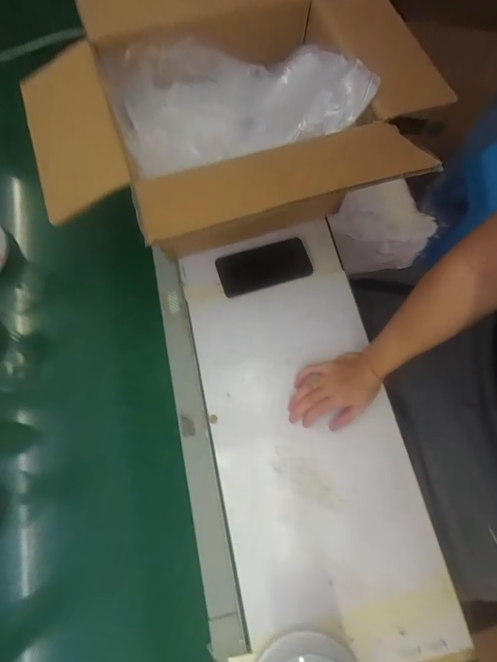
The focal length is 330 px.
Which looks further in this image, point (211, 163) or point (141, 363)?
point (141, 363)

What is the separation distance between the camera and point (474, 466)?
1.659ft

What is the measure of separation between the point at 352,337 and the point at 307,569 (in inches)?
14.07

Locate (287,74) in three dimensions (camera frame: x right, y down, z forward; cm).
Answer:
(6.2, -40.8, 52.2)

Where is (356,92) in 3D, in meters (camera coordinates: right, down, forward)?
(0.147, -0.325, 0.444)

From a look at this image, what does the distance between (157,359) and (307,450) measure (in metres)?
0.466

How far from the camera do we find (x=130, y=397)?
0.808 meters

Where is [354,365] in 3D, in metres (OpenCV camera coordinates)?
(0.167, 0.056, 0.516)

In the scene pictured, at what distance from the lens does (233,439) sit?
513 millimetres

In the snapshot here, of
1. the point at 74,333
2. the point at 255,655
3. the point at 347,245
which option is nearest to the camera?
the point at 255,655

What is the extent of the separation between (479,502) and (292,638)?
34.0 cm

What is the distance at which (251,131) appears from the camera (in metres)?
0.493

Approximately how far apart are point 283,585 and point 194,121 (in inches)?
26.75

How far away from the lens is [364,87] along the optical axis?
449 mm

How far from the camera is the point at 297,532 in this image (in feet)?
1.604

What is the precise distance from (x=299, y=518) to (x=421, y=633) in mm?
213

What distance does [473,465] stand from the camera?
0.507m

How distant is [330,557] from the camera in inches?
18.99

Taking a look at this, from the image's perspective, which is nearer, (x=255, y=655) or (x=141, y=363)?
(x=255, y=655)

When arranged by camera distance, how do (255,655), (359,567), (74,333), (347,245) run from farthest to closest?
(347,245) → (74,333) → (359,567) → (255,655)

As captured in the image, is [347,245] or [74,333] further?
[347,245]

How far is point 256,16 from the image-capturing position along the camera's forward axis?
0.539m

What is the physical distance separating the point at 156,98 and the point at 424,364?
58.4 centimetres
